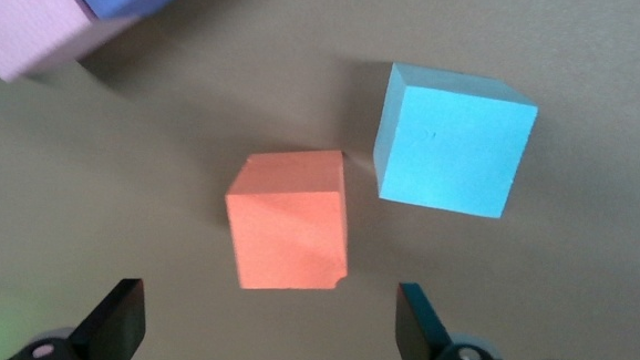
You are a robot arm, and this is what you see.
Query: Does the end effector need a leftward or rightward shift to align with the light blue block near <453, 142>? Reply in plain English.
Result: That's right.
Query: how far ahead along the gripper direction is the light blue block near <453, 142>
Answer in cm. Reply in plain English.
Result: Approximately 4.2 cm.
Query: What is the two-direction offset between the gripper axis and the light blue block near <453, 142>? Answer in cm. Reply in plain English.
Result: Go 8.3 cm right and 5.9 cm up.
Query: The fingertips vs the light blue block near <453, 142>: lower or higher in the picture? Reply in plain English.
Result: In the picture, the fingertips appear lower than the light blue block near <453, 142>.
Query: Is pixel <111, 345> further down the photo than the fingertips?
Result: Yes.
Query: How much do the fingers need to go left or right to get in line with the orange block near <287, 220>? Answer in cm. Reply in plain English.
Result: Just about 0.5 cm right.
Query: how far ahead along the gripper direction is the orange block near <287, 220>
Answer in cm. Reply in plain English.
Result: 6.0 cm more.
